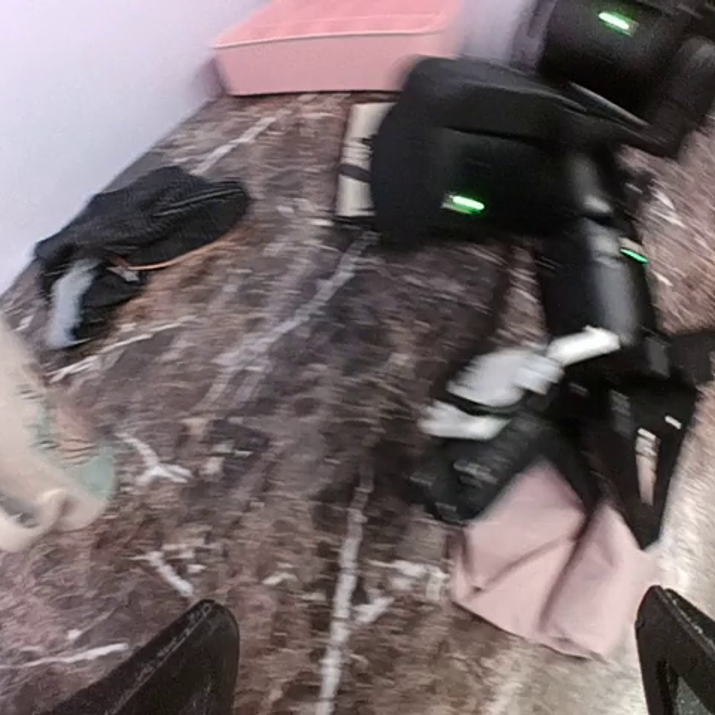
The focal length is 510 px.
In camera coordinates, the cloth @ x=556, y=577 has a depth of 23.9 centimetres.
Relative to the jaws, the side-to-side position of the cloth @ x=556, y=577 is 6.3 centimetres to the right.
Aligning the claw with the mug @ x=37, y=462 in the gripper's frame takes 20.9 centimetres to the left and 4.9 centimetres down.
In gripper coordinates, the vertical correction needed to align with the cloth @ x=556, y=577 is 11.1 centimetres down.
